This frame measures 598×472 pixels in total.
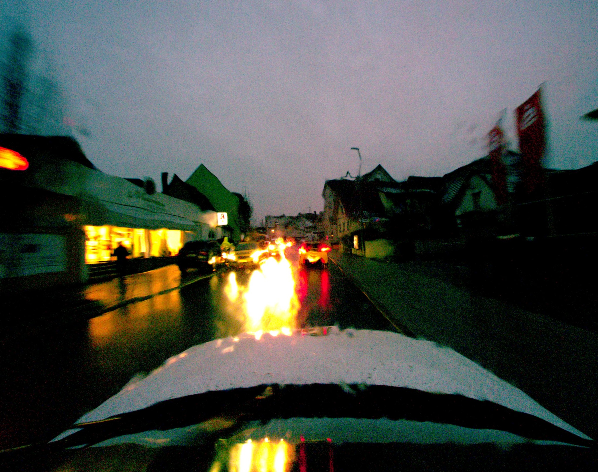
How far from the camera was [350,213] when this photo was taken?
97.6 ft

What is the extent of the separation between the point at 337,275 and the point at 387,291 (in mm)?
3528

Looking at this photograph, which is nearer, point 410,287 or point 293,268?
point 410,287

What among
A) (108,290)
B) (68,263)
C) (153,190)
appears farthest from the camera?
(153,190)

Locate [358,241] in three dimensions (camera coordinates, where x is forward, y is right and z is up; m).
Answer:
(18.37, 4.63, -0.45)

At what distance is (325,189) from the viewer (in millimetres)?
49255

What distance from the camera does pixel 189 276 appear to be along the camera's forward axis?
12277 mm

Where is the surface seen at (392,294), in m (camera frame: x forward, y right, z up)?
(6.18, 2.44, -1.50)

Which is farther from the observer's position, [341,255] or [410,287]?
[341,255]

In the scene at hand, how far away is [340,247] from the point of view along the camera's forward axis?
94.8ft

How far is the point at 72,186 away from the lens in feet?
34.1

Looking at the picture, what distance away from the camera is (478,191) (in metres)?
20.9

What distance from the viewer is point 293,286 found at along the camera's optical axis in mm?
7904

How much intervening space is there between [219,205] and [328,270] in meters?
30.3

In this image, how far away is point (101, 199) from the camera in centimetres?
1186

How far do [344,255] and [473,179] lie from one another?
45.3ft

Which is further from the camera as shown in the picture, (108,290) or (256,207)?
(256,207)

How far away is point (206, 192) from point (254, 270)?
28410 mm

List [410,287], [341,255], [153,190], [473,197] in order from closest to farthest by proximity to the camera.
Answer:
[410,287] < [153,190] < [341,255] < [473,197]

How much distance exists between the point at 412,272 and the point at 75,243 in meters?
13.7

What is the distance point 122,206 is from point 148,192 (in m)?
3.23

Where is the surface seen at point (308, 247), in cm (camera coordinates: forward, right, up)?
(1325, 55, -65)

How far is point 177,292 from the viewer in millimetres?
12317
